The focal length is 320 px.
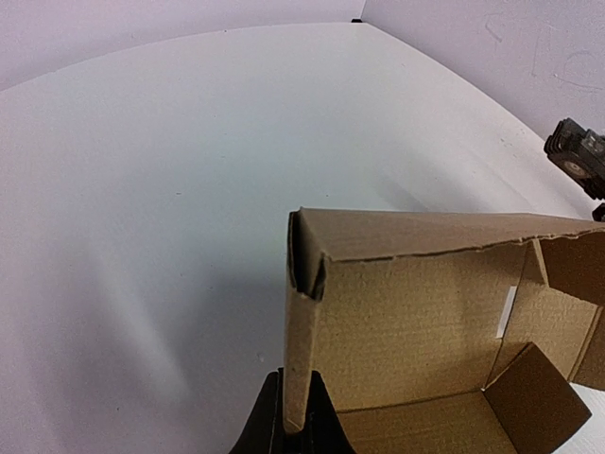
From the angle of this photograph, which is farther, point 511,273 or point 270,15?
point 270,15

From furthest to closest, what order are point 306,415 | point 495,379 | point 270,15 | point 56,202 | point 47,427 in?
1. point 270,15
2. point 56,202
3. point 495,379
4. point 47,427
5. point 306,415

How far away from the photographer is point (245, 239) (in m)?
0.205

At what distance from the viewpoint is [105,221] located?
192 mm

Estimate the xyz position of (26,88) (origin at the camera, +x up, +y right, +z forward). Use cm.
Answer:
(16.2, -32.5, 27.6)

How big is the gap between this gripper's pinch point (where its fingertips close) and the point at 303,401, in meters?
0.032

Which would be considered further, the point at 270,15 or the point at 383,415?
the point at 270,15

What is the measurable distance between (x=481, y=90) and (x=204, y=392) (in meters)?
0.669

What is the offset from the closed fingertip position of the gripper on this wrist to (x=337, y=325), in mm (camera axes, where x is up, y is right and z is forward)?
(12, 17, 28)

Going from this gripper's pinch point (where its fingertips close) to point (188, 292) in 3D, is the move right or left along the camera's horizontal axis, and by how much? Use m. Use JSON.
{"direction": "left", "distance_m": 0.059}

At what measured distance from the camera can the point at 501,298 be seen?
0.127 m

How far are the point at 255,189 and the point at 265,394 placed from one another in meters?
0.174

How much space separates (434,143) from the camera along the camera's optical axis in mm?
331

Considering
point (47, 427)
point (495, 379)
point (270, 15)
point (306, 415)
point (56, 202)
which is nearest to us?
point (306, 415)

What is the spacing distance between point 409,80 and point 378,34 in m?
0.229

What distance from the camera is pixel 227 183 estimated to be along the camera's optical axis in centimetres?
23.3

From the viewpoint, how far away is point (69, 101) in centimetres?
26.9

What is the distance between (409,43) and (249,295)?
0.673 m

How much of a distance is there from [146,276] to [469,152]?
358 mm

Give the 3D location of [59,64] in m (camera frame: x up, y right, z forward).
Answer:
(0.215, -0.322, 0.326)

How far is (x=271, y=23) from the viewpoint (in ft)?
1.747

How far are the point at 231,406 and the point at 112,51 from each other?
47.2 centimetres

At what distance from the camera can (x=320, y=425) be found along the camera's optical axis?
0.211 ft

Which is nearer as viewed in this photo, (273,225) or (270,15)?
(273,225)

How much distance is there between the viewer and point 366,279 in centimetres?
12.0

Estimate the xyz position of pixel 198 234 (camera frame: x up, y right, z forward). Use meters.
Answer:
(-0.008, -0.061, 0.201)

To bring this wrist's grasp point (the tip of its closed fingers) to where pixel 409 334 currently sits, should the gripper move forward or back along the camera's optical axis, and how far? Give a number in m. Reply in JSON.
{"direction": "forward", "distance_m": 0.034}
